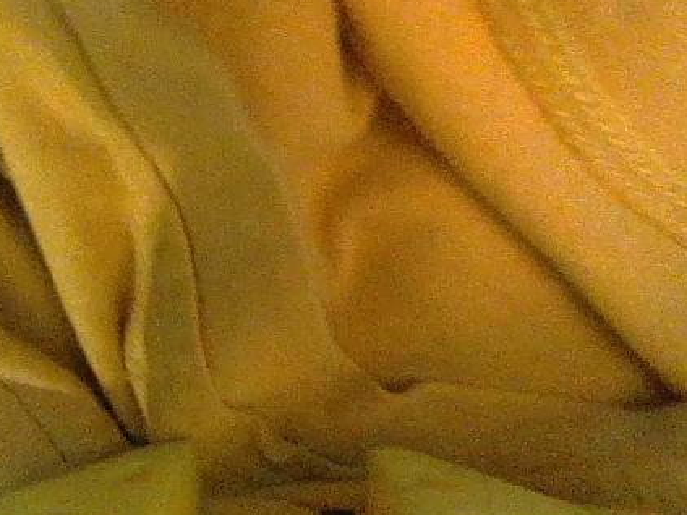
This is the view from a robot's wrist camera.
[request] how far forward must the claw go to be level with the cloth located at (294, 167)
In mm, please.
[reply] 25 millimeters
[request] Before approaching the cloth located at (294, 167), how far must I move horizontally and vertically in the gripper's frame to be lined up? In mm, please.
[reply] 1 millimeter to the right and 39 millimeters up
